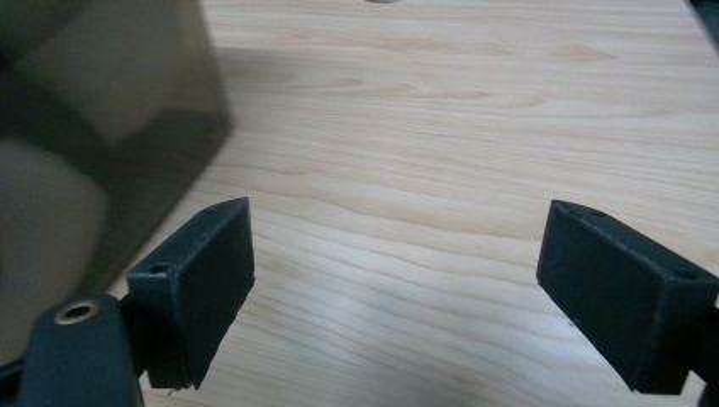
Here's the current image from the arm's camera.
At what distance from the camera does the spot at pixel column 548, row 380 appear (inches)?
Approx. 4.8in.
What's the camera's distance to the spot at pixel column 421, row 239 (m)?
Approx. 0.162m.
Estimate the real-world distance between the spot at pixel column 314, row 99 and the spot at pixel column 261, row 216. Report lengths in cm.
Approx. 10.2cm.
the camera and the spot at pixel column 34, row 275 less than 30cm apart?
Yes.
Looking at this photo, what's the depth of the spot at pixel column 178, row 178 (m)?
Approx. 0.192m.
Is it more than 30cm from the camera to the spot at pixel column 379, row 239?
No.
